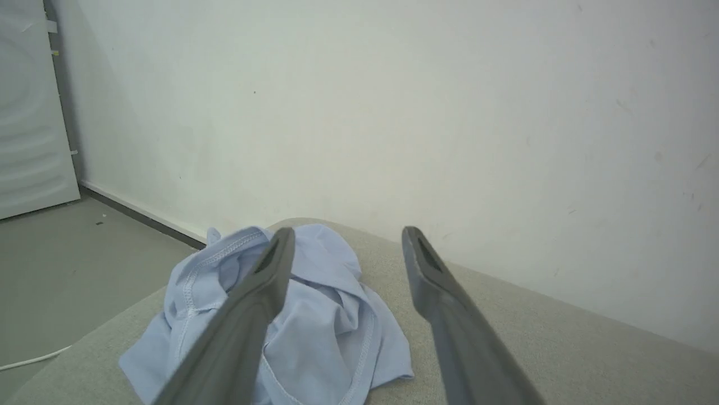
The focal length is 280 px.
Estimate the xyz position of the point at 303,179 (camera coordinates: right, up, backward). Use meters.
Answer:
(-0.141, 0.049, -0.740)

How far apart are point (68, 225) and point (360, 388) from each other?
4.725 feet

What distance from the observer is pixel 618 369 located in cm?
30.2

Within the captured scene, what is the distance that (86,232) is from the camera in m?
1.059

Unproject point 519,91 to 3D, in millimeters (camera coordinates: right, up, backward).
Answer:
(294, 191, -490)

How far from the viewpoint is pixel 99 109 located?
1.010 metres

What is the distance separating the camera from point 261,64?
2.227 feet

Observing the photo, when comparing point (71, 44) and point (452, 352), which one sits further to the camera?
point (71, 44)

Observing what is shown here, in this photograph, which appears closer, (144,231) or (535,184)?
(535,184)

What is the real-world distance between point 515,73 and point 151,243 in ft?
4.180

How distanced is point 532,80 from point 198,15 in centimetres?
80.8

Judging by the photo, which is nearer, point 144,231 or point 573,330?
point 573,330

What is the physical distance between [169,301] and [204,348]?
253mm

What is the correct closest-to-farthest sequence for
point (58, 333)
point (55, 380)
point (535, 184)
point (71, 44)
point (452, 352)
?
1. point (452, 352)
2. point (55, 380)
3. point (535, 184)
4. point (58, 333)
5. point (71, 44)

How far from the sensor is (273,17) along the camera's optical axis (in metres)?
0.628

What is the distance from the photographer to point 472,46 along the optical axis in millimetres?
496

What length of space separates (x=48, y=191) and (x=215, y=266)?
130.5 centimetres

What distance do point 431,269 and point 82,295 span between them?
112.6 cm

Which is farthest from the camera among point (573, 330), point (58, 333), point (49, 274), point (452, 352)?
point (49, 274)

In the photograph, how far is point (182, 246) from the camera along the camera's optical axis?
3.478 feet

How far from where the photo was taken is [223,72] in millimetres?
730

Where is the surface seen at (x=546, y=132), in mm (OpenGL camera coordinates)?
(345, 119, -493)

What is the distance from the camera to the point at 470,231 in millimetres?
608
